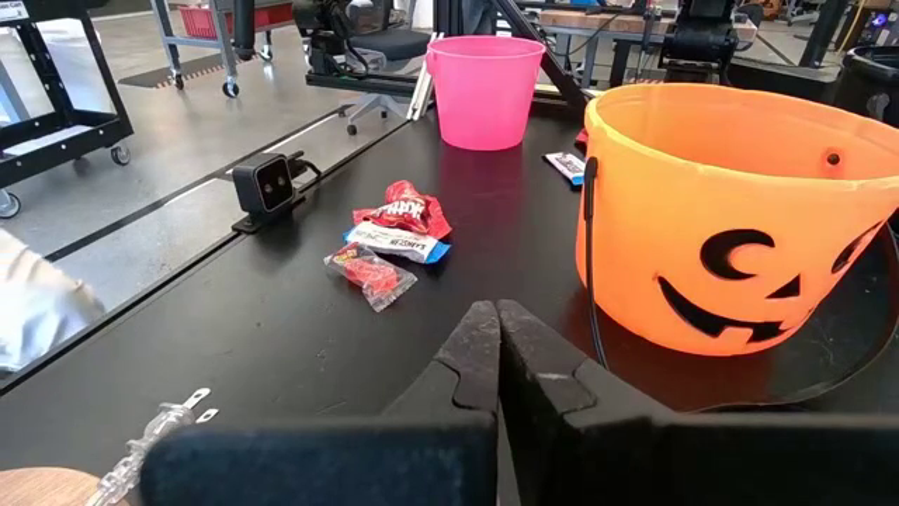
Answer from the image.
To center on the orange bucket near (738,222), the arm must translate right.
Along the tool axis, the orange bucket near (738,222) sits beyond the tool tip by 5 in.
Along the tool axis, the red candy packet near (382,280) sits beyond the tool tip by 8 in.
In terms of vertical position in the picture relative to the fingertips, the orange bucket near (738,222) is further up.
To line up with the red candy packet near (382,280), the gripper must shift left.
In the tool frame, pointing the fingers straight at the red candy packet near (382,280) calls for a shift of 2 in left and 3 in down.
